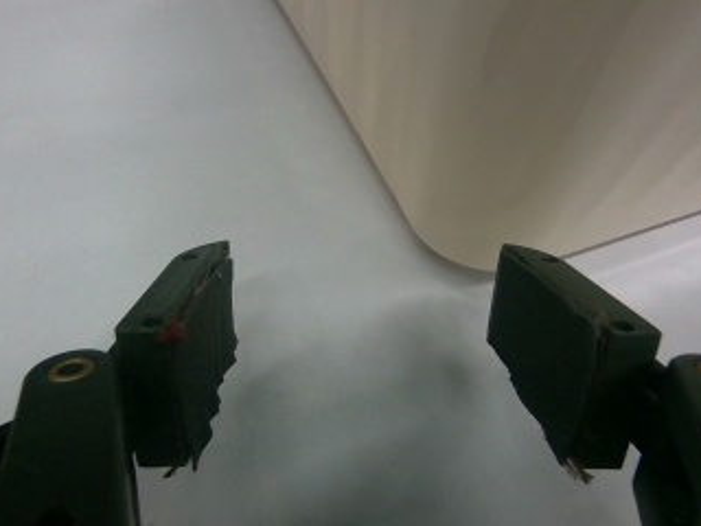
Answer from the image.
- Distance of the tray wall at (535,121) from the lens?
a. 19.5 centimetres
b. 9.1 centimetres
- b
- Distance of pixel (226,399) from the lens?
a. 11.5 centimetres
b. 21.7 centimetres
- a
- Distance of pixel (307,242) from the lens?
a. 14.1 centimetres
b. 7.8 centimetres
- a
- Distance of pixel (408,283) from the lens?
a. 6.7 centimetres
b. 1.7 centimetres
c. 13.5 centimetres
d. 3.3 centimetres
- c
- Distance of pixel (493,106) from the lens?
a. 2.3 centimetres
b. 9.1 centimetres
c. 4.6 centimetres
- b
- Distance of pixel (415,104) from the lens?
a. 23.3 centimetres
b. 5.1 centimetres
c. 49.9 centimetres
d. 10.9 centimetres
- d
